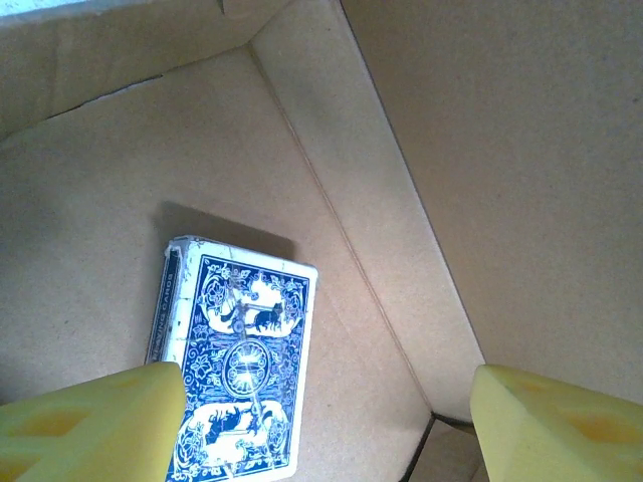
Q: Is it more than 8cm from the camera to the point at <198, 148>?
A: Yep.
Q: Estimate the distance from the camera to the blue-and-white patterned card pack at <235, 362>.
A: 14.8cm.
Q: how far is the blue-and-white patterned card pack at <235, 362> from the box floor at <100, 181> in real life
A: 8.3cm.
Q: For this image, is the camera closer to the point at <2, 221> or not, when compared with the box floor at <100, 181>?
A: Yep.
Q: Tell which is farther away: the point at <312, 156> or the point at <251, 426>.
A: The point at <312, 156>.
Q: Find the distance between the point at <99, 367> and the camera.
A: 13.6cm.
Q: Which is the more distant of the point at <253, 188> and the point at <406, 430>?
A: The point at <406, 430>.
